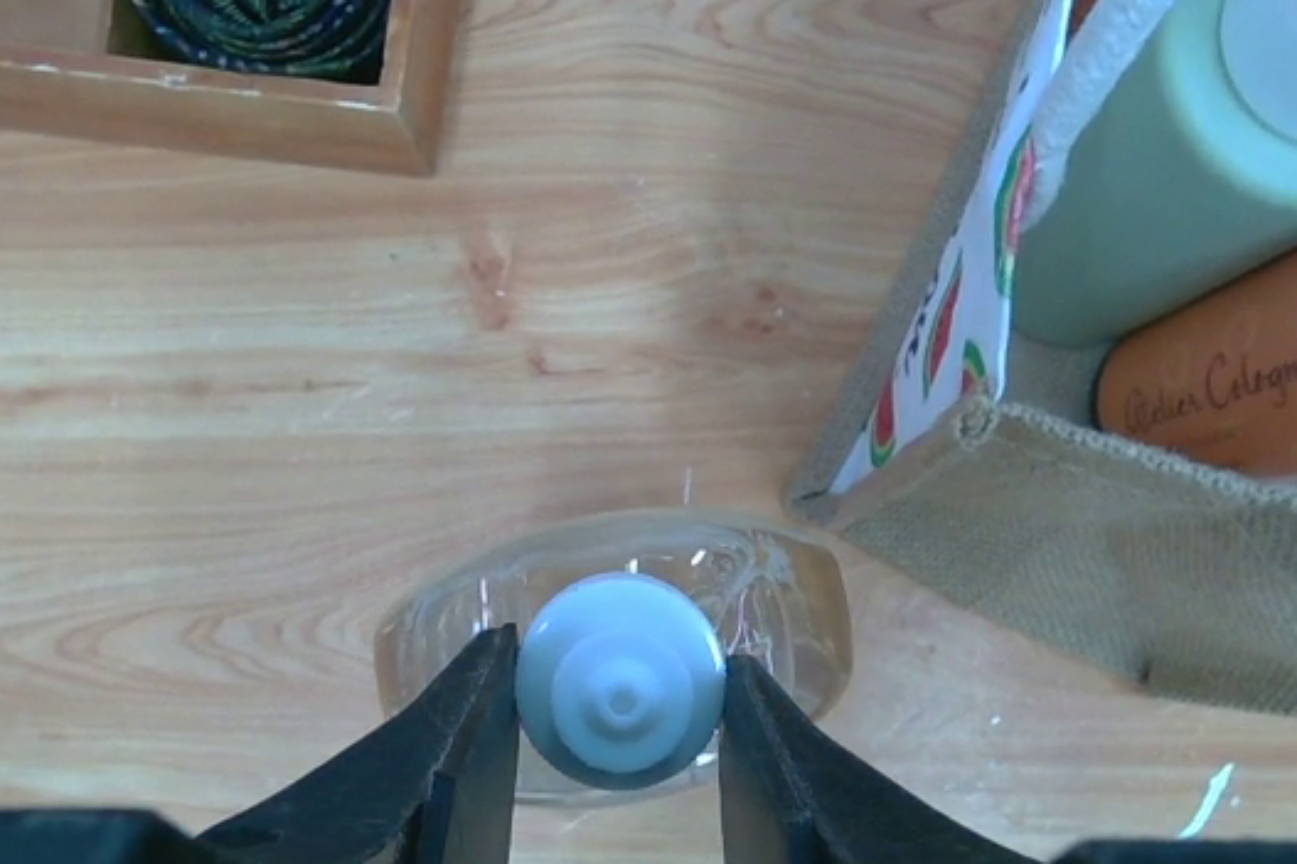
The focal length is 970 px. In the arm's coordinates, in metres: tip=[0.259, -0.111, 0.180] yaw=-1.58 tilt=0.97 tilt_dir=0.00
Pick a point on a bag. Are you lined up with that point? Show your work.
Bag: at (1212, 587)
Spot straight below the gripper: (623, 672)
Error right in the image ≈ 0.123 m
Error up in the image ≈ 0.019 m
Image right, in the arm's axes = (cos(yaw), sin(yaw)) = (cos(-1.58), sin(-1.58)) = (-0.009, -1.000)
Image up, in the arm's axes = (-sin(yaw), cos(yaw)) = (1.000, -0.009)
Move = error right × image right + error up × image up = 0.123 × (-0.009, -1.000) + 0.019 × (1.000, -0.009) = (0.018, -0.123) m
Target = tip + move = (0.259, -0.111) + (0.018, -0.123) = (0.277, -0.234) m
Length of the move = √(0.018² + (-0.123)²) = 0.124 m
Lined up (within 0.02 m)? 0.124 ≥ 0.02, so no
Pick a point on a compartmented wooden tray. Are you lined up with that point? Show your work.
Compartmented wooden tray: at (30, 70)
Spot straight below the gripper: (623, 672)
Error right in the image ≈ -0.179 m
Error up in the image ≈ 0.166 m
Image right, in the arm's axes = (cos(yaw), sin(yaw)) = (cos(-1.58), sin(-1.58)) = (-0.009, -1.000)
Image up, in the arm's axes = (-sin(yaw), cos(yaw)) = (1.000, -0.009)
Move = error right × image right + error up × image up = -0.179 × (-0.009, -1.000) + 0.166 × (1.000, -0.009) = (0.168, 0.178) m
Target = tip + move = (0.259, -0.111) + (0.168, 0.178) = (0.427, 0.067) m
Length of the move = √(0.168² + 0.178²) = 0.245 m
Lined up (within 0.02 m)? 0.245 ≥ 0.02, so no
